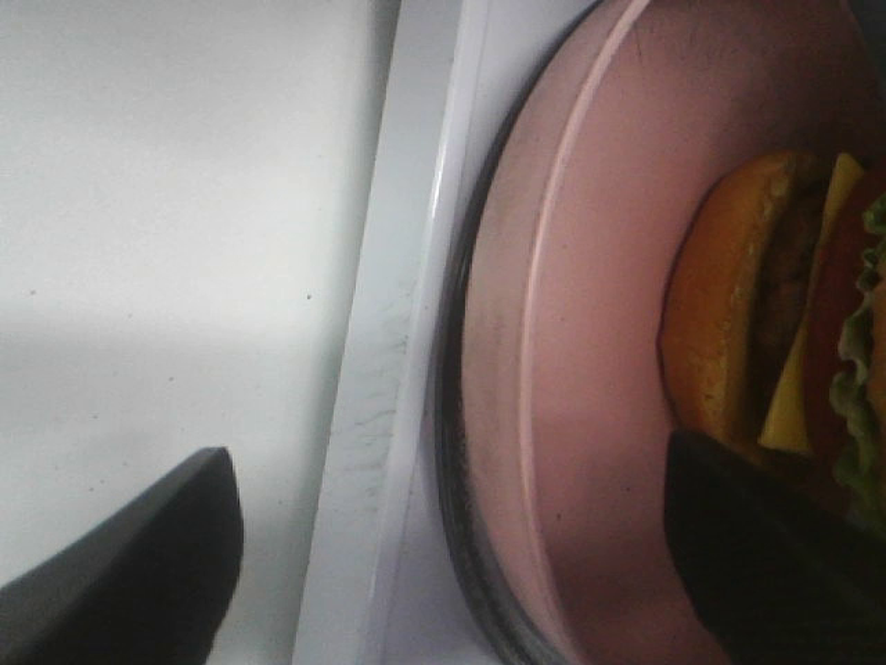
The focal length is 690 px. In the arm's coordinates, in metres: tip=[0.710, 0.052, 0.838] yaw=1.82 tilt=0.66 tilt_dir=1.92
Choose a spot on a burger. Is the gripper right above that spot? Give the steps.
Burger: at (773, 315)
Going straight down, the gripper lands at: (242, 349)
Error right in the picture ≈ 0.108 m
Error up in the picture ≈ 0.011 m
Picture right, in the arm's axes = (cos(yaw), sin(yaw)) = (cos(1.82), sin(1.82)) = (-0.247, 0.969)
Picture up, in the arm's axes = (-sin(yaw), cos(yaw)) = (-0.969, -0.247)
Move = error right * picture right + error up * picture up = 0.108 * (-0.247, 0.969) + 0.011 * (-0.969, -0.247) = (-0.037, 0.102) m
Target = tip + move = (0.710, 0.052) + (-0.037, 0.102) = (0.673, 0.154) m
Distance to move = sqrt((-0.037)^2 + 0.102^2) = 0.109 m
Lined up (within 0.02 m)? 0.109 >= 0.02, so no
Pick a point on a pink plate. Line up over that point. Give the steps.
Pink plate: at (662, 93)
Going straight down, the gripper lands at: (242, 349)
Error right in the picture ≈ 0.102 m
Error up in the picture ≈ 0.065 m
Picture right, in the arm's axes = (cos(yaw), sin(yaw)) = (cos(1.82), sin(1.82)) = (-0.247, 0.969)
Picture up, in the arm's axes = (-sin(yaw), cos(yaw)) = (-0.969, -0.247)
Move = error right * picture right + error up * picture up = 0.102 * (-0.247, 0.969) + 0.065 * (-0.969, -0.247) = (-0.088, 0.083) m
Target = tip + move = (0.710, 0.052) + (-0.088, 0.083) = (0.622, 0.135) m
Distance to move = sqrt((-0.088)^2 + 0.083^2) = 0.121 m
Lined up before the move (within 0.02 m)? 0.121 >= 0.02, so no
